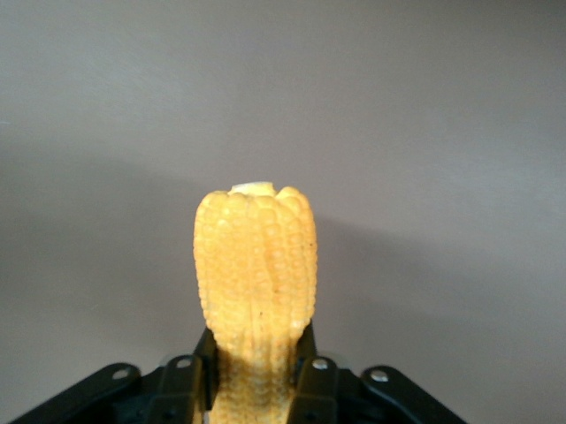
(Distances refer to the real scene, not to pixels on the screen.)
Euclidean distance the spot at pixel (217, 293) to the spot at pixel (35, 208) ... 10.0 inches
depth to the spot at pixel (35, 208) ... 11.5 inches
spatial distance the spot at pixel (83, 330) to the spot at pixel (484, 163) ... 15.0 inches
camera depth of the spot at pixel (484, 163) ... 11.2 inches
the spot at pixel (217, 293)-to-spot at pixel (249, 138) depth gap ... 6.1 inches
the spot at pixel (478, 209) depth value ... 11.4 inches
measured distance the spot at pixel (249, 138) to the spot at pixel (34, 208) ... 7.7 inches
